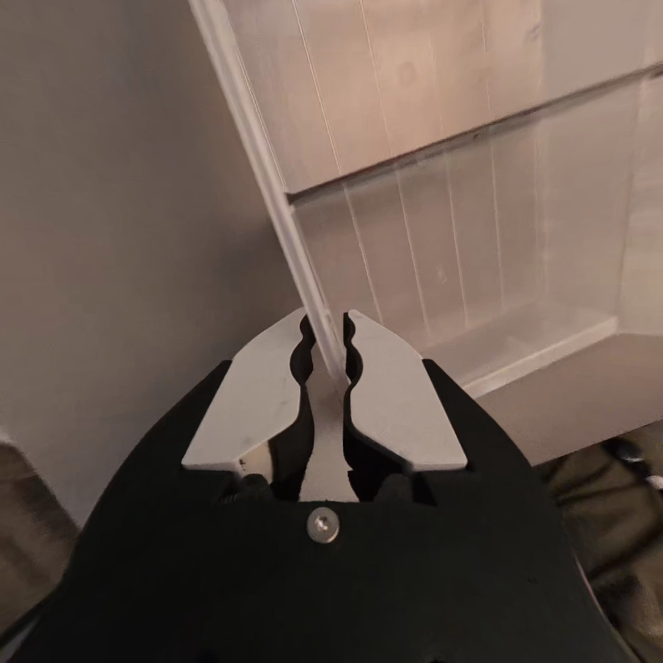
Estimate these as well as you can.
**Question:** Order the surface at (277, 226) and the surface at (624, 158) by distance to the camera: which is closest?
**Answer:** surface at (277, 226)

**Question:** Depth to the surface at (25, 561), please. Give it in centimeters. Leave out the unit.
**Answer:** 99.1

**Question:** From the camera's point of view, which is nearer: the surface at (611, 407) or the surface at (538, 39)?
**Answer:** surface at (538, 39)

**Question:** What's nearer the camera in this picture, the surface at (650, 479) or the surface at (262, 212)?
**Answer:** surface at (262, 212)

